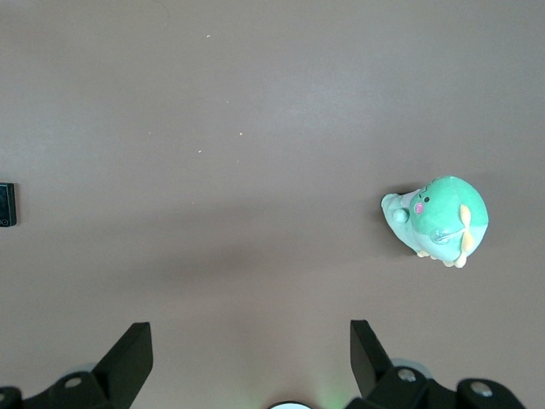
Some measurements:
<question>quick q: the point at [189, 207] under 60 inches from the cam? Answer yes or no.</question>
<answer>Yes.</answer>
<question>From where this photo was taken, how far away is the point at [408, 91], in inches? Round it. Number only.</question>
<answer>24</answer>
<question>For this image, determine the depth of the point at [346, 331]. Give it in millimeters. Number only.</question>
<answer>677</answer>
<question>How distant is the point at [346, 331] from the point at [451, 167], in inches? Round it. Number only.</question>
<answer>15</answer>
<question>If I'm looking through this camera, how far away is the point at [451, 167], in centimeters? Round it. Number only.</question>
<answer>62</answer>
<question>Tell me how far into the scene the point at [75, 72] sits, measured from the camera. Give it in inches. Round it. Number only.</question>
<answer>24</answer>
